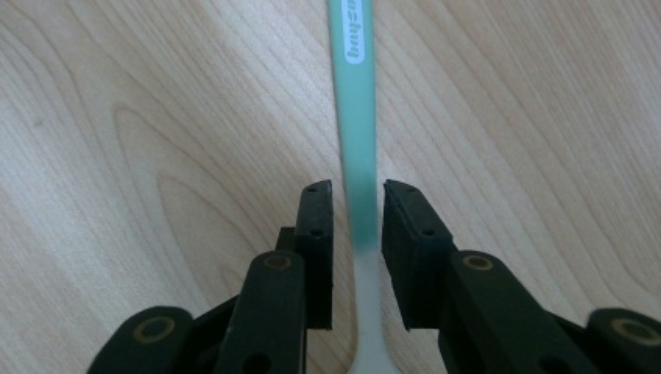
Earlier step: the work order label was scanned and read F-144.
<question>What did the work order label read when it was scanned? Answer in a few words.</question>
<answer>F-144</answer>
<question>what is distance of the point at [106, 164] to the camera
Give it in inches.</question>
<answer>4.7 in</answer>
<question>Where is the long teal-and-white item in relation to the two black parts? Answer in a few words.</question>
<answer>Between them</answer>
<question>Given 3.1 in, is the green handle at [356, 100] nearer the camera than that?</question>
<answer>no</answer>
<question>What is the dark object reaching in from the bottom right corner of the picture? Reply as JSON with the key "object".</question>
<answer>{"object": "gripper finger"}</answer>
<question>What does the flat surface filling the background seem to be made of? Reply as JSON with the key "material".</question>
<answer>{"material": "wood or wood-grain laminate"}</answer>
